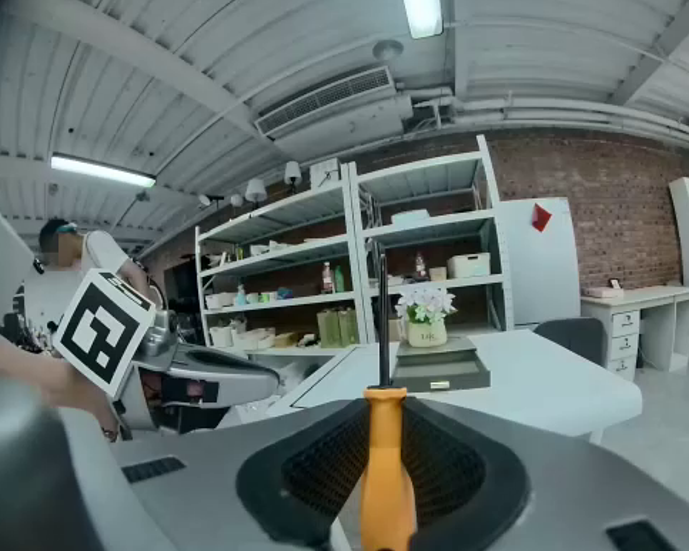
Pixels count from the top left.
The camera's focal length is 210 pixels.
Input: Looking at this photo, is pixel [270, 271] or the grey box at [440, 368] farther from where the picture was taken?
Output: Pixel [270, 271].
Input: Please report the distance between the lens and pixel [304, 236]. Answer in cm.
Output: ~245.9 cm.
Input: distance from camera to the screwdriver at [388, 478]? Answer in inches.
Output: ~3.4 in.
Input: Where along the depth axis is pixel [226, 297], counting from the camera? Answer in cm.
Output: ~217.3 cm.
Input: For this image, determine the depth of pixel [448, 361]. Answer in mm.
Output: ~553 mm.
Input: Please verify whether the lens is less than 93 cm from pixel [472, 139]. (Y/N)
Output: N.
